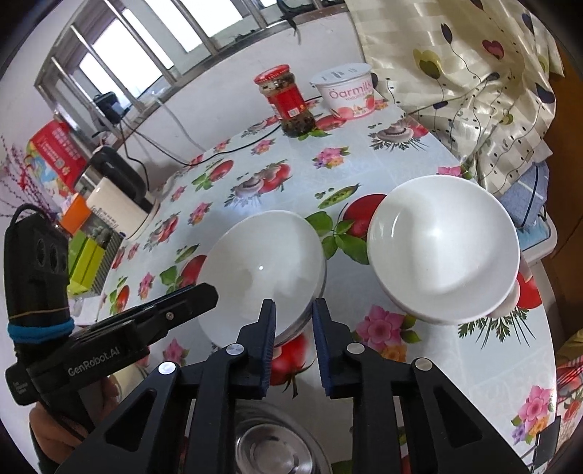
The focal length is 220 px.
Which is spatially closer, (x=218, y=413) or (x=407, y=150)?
(x=218, y=413)

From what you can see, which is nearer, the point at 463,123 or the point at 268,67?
the point at 463,123

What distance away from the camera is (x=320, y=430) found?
13.5 cm

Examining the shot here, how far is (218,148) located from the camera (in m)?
0.528

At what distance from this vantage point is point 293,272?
0.542ft

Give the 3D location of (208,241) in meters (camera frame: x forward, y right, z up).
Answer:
(0.321, -0.124, 0.009)

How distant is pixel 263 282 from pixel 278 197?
157mm

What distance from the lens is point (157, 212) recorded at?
50.1 centimetres

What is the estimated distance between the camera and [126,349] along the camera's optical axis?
75 mm

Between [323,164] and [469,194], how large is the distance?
21.3 cm

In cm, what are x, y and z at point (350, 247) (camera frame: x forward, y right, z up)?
(21.5, 5.8, 0.1)

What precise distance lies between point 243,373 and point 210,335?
90 mm

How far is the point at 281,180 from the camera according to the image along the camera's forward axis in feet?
1.067

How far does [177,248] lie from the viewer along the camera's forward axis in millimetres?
353

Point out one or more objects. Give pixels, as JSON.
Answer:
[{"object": "barred window", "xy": [120, 69]}]

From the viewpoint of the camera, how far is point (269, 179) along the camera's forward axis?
0.340 metres

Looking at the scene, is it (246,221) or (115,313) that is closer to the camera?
(246,221)

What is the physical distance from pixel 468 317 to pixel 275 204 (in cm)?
25.8
